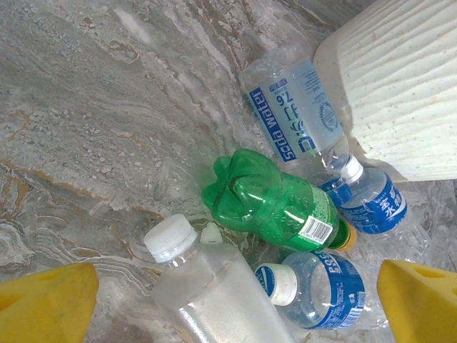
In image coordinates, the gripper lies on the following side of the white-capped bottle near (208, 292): right.
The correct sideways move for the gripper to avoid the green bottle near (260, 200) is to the left.
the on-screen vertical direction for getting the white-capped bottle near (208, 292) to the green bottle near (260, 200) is up
